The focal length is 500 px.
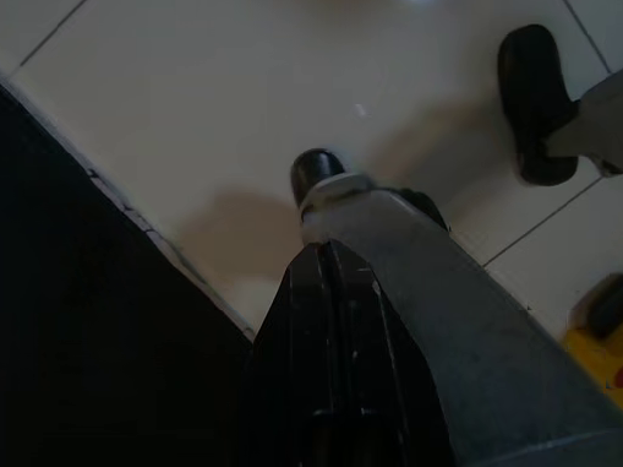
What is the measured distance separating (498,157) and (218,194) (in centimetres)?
34.1

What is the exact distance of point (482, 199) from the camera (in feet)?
2.04

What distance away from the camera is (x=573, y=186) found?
0.62 meters

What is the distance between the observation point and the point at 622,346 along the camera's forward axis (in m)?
0.64

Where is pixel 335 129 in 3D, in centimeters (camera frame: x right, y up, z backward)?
(2.9, 12.2, -58.0)

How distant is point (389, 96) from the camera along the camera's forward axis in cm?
57.4

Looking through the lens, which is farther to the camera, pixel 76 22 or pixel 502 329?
pixel 76 22

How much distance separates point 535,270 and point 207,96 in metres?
0.46

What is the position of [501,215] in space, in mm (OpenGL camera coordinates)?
(237, 24, -628)

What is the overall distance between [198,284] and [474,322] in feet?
1.72

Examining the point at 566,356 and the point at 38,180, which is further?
the point at 38,180

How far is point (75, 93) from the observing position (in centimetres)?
54.2

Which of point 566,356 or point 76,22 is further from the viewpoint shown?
point 76,22

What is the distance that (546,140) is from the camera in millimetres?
559

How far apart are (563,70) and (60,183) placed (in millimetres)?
598

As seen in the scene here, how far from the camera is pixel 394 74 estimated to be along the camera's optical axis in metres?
0.57

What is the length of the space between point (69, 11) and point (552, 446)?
593 mm

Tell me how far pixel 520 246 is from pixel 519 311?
0.56 metres

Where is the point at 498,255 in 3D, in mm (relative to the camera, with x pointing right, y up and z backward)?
(239, -27, -645)

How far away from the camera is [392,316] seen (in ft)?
0.26

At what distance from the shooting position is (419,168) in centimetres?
60.4
